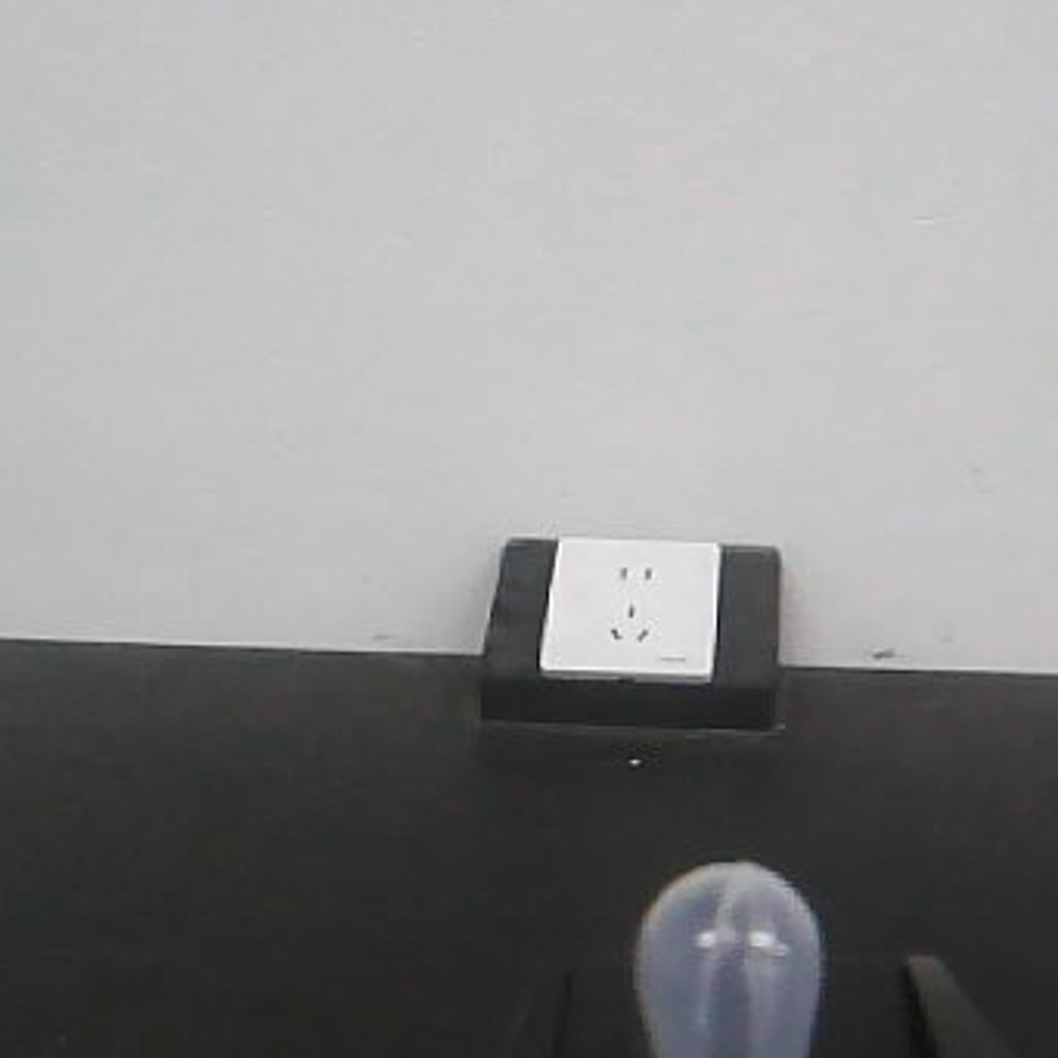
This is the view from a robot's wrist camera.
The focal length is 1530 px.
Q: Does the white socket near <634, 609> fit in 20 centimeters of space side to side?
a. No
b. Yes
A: b
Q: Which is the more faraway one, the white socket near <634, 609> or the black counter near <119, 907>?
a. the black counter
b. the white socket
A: b
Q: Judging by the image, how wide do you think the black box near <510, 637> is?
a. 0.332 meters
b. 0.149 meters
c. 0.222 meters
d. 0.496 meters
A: b
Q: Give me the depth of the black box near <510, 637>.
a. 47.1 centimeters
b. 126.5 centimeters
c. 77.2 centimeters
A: c
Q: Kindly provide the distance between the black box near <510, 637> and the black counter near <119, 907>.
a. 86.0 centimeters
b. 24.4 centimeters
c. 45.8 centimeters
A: b
